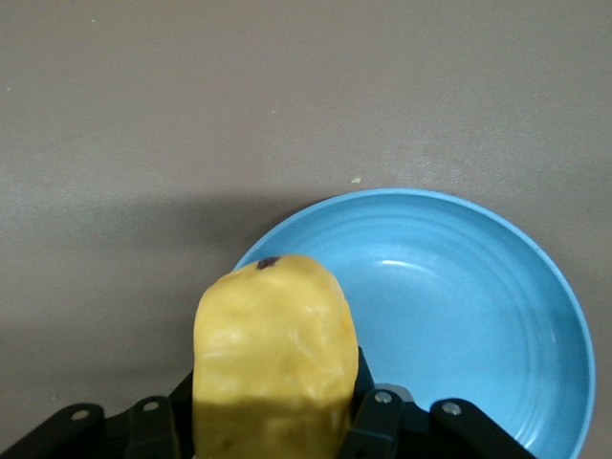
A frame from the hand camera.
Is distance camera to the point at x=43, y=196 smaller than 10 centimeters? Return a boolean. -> False
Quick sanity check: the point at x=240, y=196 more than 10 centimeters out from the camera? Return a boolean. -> True
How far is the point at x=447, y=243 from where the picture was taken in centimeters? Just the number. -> 19.8
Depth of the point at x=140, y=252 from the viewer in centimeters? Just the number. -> 21.7
